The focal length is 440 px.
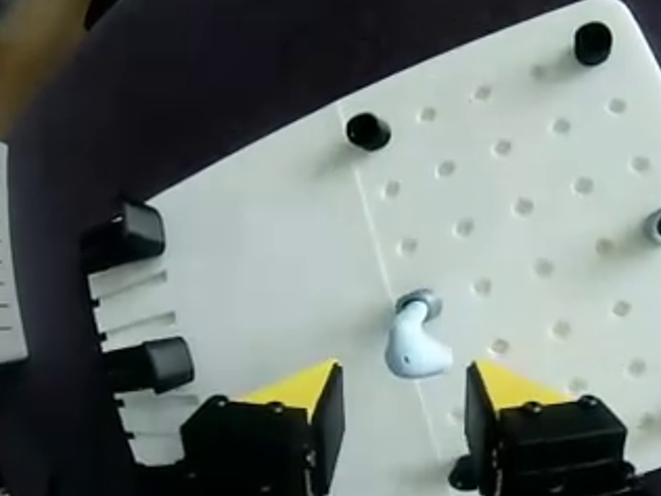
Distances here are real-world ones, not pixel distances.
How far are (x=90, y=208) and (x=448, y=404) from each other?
0.24 metres

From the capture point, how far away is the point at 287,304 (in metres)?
0.17

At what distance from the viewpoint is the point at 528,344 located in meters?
0.12

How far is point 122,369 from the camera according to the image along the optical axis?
190 millimetres

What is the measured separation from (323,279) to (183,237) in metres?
0.08

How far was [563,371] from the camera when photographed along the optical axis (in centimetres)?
11.9

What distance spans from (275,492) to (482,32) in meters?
0.15

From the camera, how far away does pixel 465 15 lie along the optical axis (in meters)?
0.14

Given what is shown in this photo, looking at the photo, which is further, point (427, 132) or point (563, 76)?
point (427, 132)

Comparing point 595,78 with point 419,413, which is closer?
point 595,78

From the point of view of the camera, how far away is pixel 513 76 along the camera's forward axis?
127 mm

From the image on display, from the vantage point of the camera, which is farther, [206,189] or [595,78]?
[206,189]

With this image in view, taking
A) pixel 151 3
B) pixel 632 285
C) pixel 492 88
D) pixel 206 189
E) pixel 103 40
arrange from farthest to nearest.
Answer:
pixel 103 40, pixel 151 3, pixel 206 189, pixel 492 88, pixel 632 285

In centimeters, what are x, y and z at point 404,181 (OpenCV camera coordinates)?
(2.5, -2.2, 14.6)

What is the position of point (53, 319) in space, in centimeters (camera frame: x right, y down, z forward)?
(-21.5, 5.8, 28.9)

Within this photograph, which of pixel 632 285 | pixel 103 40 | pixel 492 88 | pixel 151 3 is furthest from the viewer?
pixel 103 40

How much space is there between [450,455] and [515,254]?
73mm

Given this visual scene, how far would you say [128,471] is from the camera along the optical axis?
0.24 m

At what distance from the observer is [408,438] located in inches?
5.70

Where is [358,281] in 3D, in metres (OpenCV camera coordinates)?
(0.010, 0.012, 0.154)

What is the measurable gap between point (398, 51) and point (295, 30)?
5.3 cm

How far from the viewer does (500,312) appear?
5.10 inches

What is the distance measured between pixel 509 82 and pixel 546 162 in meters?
0.03
